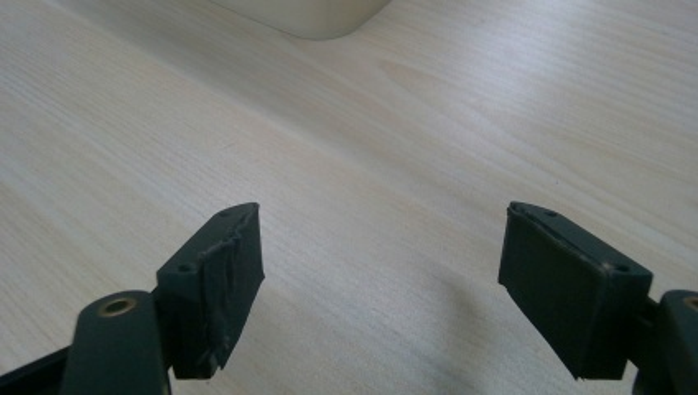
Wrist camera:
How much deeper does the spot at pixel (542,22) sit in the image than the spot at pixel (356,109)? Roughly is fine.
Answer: 40mm more distance.
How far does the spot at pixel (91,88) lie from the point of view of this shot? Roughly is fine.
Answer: Somewhere near 166mm.
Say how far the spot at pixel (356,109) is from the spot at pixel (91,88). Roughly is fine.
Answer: Straight line: 125mm.
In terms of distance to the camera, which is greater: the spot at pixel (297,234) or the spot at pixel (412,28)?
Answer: Probably the spot at pixel (412,28).
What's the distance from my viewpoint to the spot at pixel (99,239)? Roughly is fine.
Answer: It's 127mm away.
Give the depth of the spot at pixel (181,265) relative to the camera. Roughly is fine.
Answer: Somewhere near 65mm.
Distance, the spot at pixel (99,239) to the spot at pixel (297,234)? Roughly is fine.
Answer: Close to 70mm.
